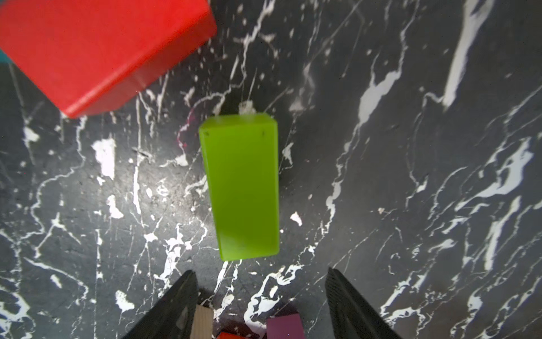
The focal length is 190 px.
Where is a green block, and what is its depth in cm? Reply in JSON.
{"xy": [240, 139], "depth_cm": 7.1}
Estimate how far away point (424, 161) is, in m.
0.122
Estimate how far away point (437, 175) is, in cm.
12.8
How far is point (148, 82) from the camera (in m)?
0.082
